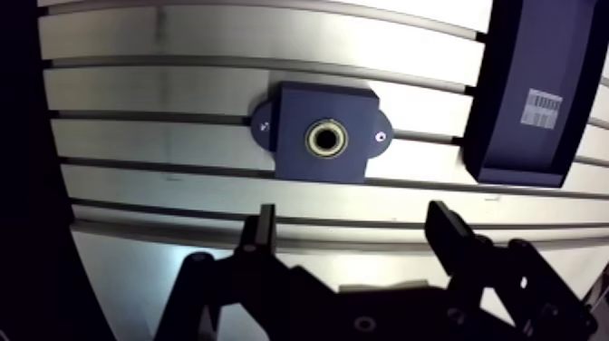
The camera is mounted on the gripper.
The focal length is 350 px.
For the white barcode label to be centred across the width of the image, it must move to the left.
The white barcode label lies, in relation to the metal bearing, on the right side of it in the image.
